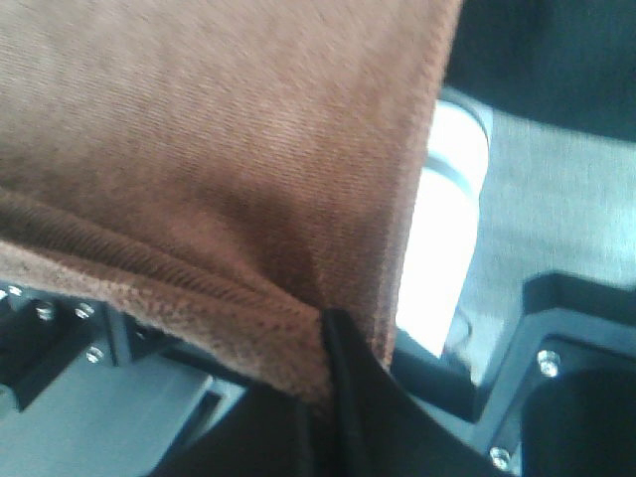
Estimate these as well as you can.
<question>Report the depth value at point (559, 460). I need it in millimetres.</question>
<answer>191 mm</answer>
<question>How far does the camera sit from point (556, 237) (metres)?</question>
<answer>1.122 m</answer>
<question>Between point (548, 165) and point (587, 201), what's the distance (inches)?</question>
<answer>4.7 in</answer>
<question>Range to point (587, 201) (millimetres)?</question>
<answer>1067 mm</answer>
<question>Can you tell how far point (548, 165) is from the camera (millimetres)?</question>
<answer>1052 mm</answer>
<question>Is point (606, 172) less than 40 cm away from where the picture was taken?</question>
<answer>nope</answer>
